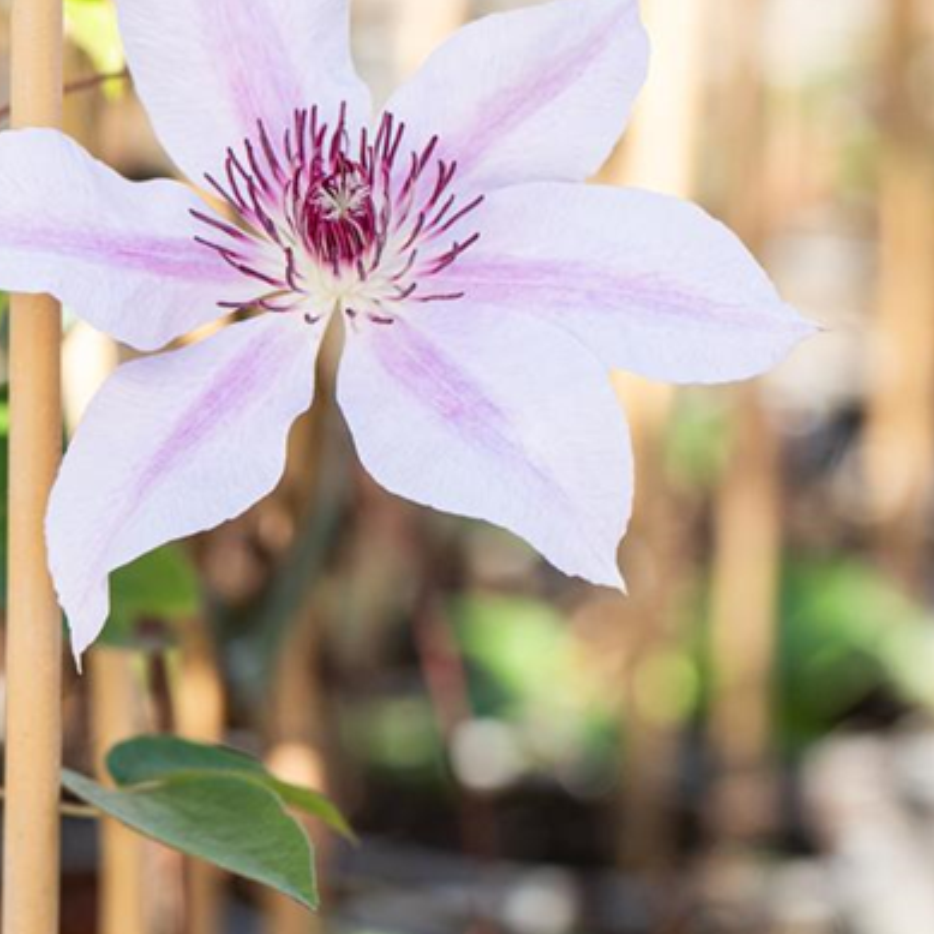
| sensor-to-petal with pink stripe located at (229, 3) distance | 19 in |
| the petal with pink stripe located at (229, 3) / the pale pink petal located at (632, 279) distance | 3 in |
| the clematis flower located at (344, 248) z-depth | 19 in |
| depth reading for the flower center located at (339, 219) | 19 in |
